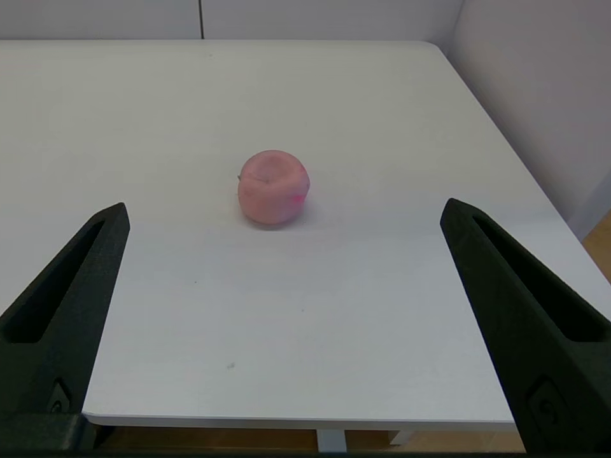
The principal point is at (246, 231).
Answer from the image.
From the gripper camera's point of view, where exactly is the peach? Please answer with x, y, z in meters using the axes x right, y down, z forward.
(0.022, -0.038, 0.318)
